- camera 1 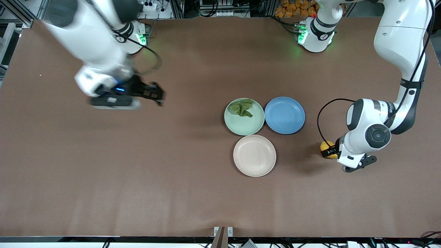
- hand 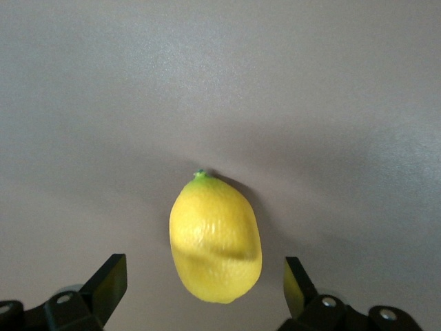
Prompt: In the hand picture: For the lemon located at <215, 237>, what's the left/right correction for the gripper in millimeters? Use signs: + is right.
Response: 6

